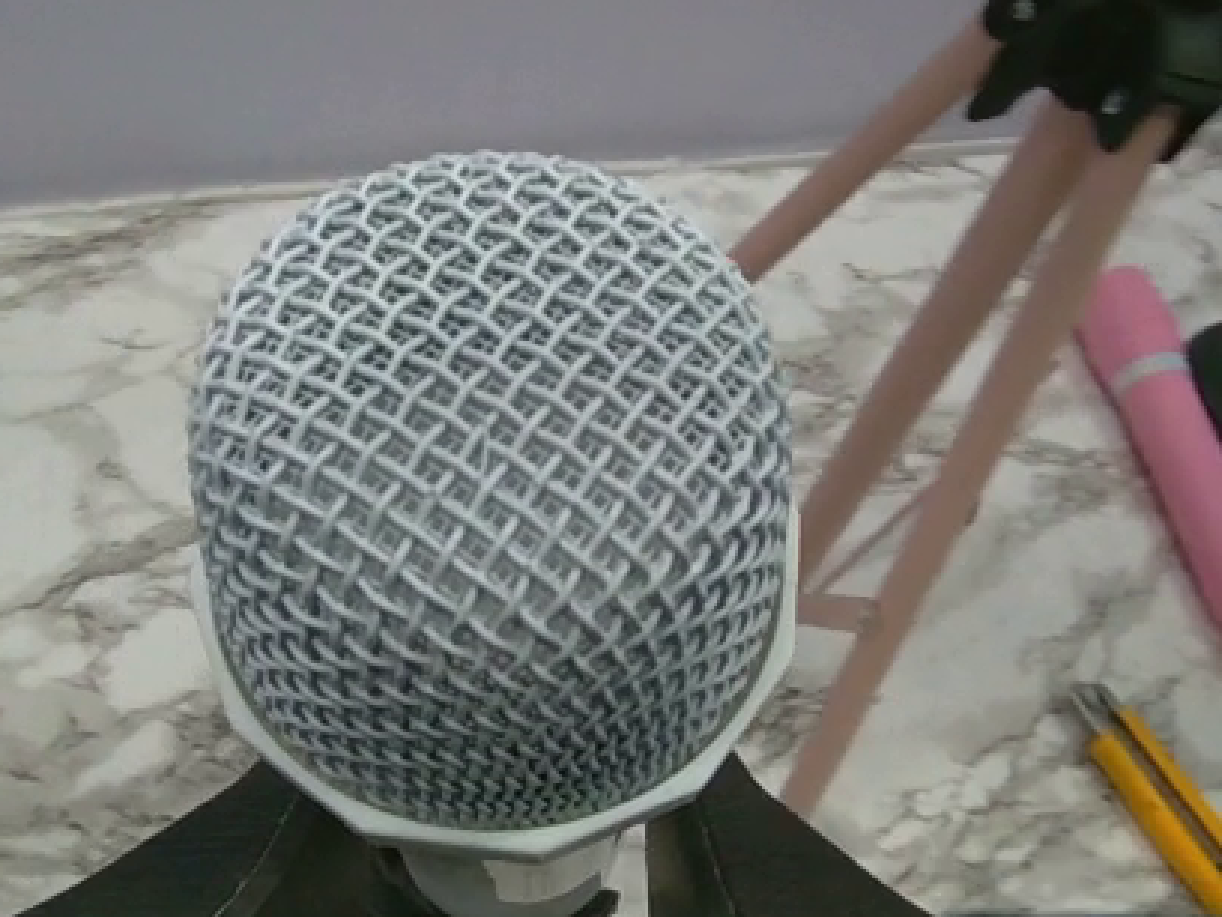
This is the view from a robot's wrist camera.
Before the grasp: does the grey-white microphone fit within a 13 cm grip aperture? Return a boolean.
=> true
